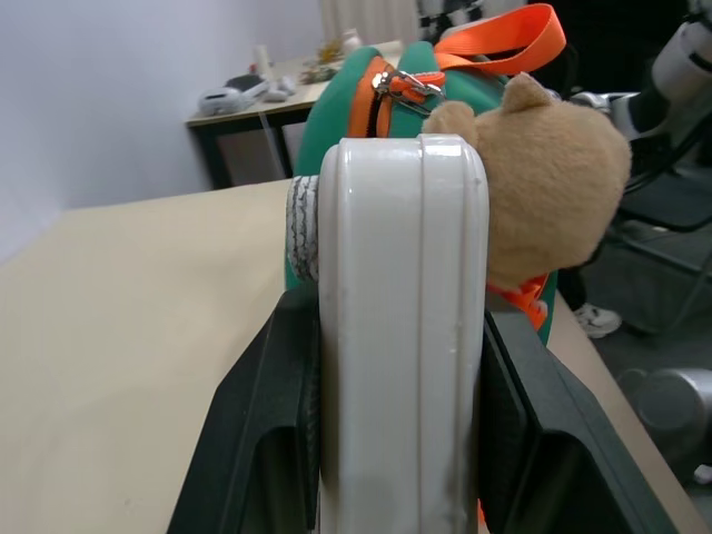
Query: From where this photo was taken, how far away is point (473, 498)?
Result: The camera is 7.0 cm from point (473, 498).
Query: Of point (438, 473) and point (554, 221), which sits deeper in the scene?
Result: Point (554, 221) is further away.
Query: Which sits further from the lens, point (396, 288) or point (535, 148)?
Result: That's point (535, 148).
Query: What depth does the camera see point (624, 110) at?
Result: The camera is 38.2 cm from point (624, 110).
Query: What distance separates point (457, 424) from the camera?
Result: Close to 6.8 cm.
